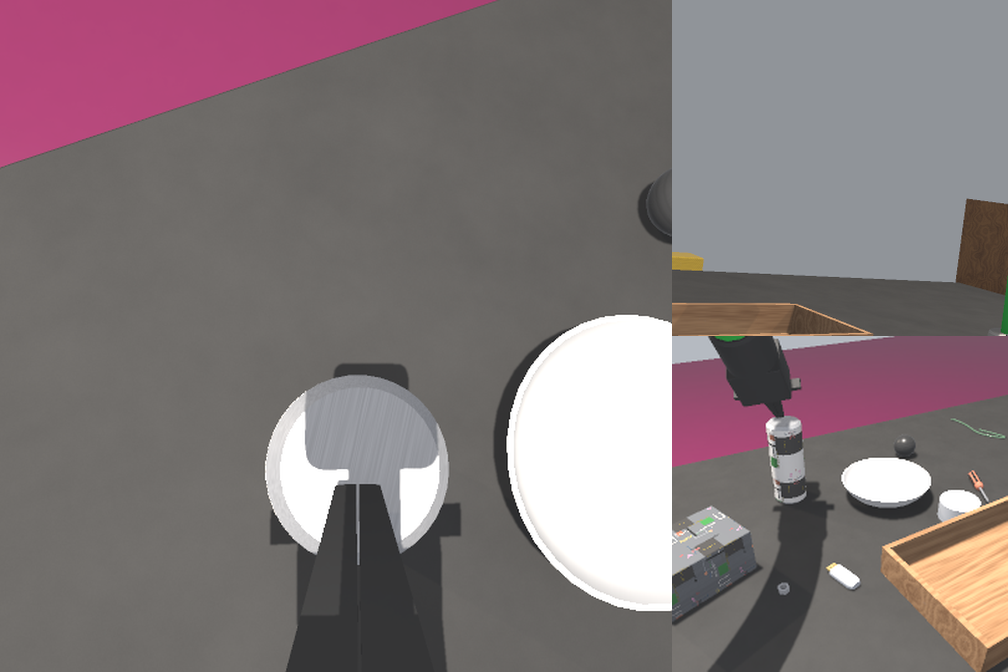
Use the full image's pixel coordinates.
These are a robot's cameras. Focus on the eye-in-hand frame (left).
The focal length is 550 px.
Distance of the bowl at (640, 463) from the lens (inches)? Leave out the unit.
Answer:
12
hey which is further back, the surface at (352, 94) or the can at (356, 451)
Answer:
surface at (352, 94)
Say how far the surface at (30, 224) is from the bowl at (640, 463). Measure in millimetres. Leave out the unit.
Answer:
351
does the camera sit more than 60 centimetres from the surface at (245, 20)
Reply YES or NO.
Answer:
YES
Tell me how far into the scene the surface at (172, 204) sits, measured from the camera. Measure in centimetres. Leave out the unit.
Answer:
30
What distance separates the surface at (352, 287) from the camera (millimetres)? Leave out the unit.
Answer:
302
